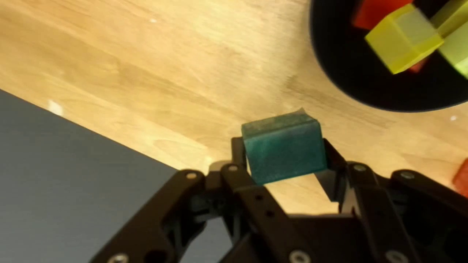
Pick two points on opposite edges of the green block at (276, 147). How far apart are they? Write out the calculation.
Actual size ≈ 4.2 cm
Endpoints: (245, 155), (322, 137)
Size in pixels = √((322 - 245)² + (155 - 137)²) = 79 px
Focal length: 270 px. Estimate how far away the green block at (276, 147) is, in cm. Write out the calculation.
Distance from the camera = focal length · actual size / size in pixels = 270 · 4.2 / 79 = 14.4 cm
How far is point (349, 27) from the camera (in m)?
0.265
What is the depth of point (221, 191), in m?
0.117
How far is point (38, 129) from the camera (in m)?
0.477
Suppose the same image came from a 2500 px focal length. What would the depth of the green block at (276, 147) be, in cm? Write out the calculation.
Distance from the camera = focal length · actual size / size in pixels = 2500 · 4.2 / 79 = 132.9 cm
